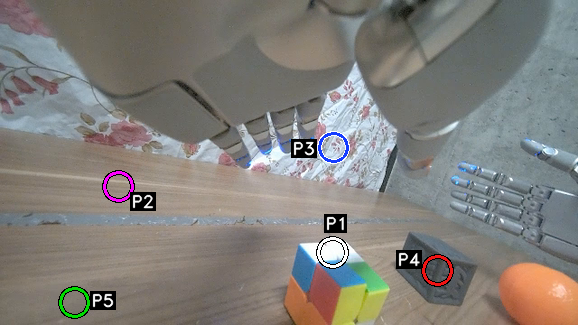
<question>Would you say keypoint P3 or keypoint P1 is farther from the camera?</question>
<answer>Keypoint P3</answer>
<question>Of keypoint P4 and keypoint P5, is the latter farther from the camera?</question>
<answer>No</answer>
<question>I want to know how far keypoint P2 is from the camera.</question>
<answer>25.3 centimeters</answer>
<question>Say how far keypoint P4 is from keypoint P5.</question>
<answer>31.6 centimeters</answer>
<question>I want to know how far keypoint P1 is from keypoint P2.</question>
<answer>26.8 centimeters</answer>
